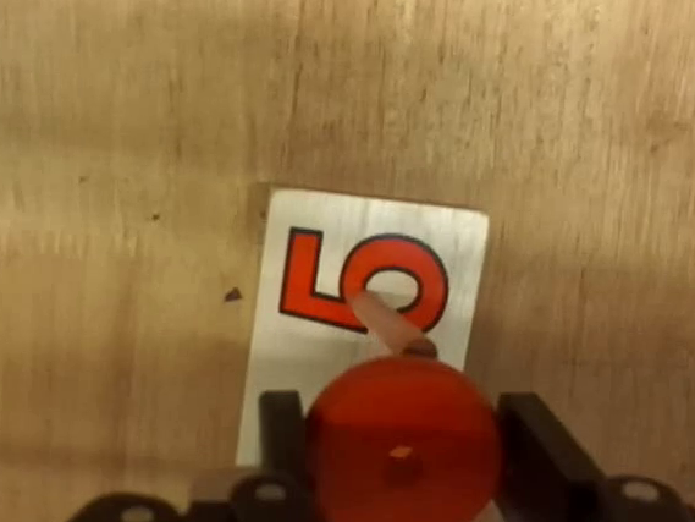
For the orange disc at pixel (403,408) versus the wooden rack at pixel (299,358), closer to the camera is the orange disc.
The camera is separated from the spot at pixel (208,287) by 0.23 m.
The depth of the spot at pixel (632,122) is 0.24 m.
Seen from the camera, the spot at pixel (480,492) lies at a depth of 0.16 m.
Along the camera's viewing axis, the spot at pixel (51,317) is 0.22 m out.
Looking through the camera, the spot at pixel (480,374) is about 0.24 m away.
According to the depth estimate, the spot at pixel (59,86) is 0.21 m from the camera.
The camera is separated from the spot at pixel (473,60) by 0.23 m.
